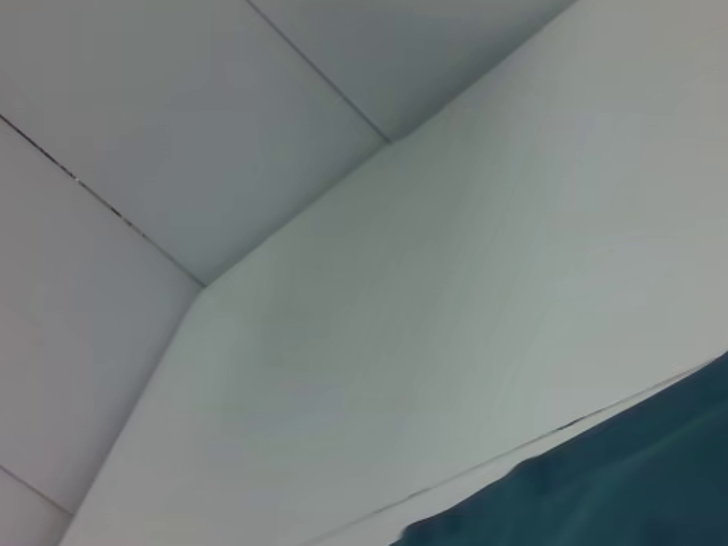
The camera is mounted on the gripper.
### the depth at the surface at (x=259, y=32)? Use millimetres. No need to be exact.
Close to 1027 mm.

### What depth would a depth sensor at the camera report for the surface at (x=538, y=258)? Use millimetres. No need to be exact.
636 mm from the camera.

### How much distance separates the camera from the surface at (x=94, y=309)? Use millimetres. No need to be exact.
Close to 1196 mm.

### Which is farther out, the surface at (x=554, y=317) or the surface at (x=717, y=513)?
Probably the surface at (x=554, y=317).

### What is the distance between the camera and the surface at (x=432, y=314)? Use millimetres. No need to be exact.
That's 705 mm.

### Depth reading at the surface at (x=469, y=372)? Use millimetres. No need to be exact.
Somewhere near 600 mm.

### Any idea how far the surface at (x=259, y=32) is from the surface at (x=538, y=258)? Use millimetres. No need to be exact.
It comes to 517 mm.

